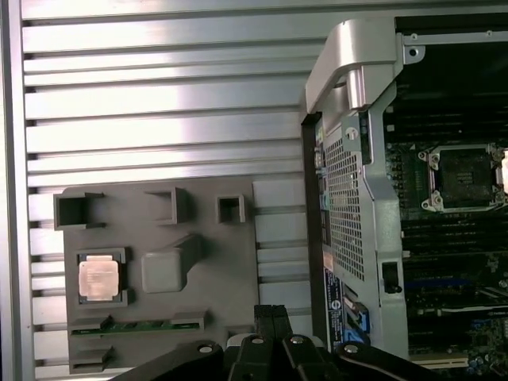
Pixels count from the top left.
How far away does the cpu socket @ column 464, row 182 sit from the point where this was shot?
Looks like 350 mm.
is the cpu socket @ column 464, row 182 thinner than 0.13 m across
yes
